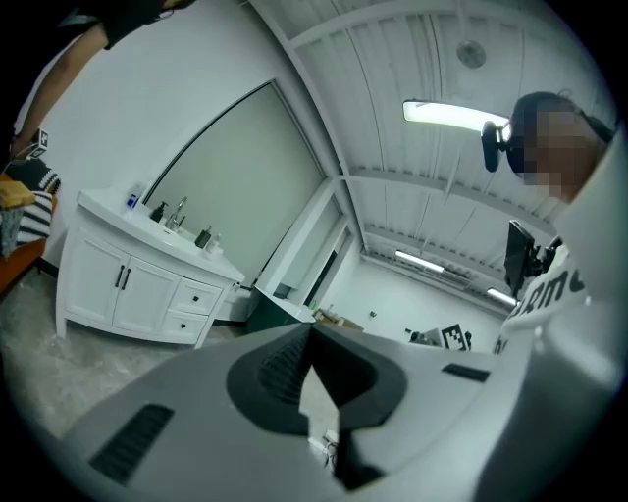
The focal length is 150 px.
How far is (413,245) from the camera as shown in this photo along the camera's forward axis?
287.7 cm

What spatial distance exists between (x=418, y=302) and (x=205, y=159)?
516.7 centimetres

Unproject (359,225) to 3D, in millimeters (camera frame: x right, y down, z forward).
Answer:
(1104, -613, 3333)

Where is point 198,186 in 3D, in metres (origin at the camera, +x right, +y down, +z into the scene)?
(-0.995, -0.568, 1.055)

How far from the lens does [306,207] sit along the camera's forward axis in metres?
2.18

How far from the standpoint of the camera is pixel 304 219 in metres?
2.10

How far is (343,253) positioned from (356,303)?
64.60 inches

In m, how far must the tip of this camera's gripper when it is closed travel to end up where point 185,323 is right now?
1.10

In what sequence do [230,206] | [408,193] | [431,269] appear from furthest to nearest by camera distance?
[431,269] > [408,193] > [230,206]

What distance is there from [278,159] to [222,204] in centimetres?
83.6

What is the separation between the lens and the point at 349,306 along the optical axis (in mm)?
4089

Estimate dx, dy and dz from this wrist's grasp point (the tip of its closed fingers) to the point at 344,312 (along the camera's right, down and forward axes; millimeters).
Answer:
(940, 1721, 3955)

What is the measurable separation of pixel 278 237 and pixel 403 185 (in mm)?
1889

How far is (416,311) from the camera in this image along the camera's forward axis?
3.46m

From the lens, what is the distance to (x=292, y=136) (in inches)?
62.28

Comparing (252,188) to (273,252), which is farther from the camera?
(273,252)

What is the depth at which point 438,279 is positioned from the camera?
317.9cm

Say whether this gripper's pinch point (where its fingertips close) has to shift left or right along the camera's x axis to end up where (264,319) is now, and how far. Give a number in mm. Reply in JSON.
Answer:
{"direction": "left", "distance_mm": 477}

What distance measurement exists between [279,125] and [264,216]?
1.10 m

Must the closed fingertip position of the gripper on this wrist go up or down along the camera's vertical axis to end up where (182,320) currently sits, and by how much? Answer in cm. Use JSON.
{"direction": "down", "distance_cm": 37.8}

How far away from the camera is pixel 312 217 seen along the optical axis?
7.049 ft

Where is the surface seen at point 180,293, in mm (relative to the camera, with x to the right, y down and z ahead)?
(-759, 245, 669)

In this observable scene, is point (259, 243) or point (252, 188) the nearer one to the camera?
point (252, 188)

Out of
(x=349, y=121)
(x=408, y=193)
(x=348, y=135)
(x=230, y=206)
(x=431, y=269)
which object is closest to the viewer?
(x=230, y=206)

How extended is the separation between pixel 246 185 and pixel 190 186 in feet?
1.82

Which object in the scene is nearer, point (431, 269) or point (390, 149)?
point (390, 149)

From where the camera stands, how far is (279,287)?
2521 mm
